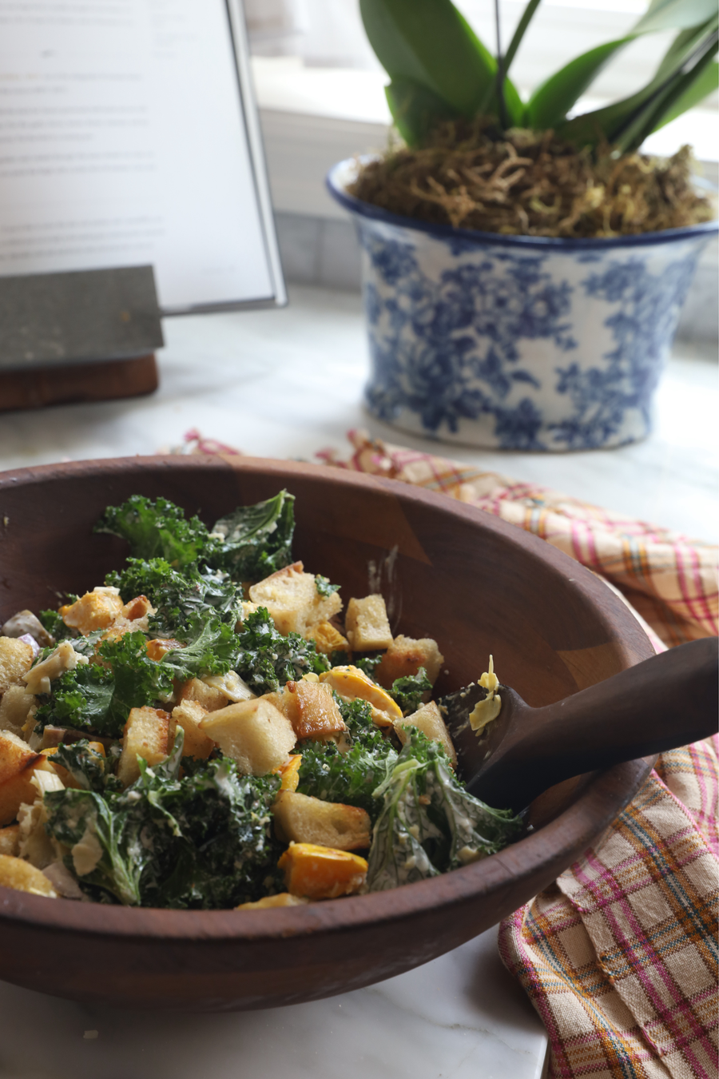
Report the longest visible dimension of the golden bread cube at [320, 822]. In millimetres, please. 30 mm
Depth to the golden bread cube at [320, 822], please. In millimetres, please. 430 mm
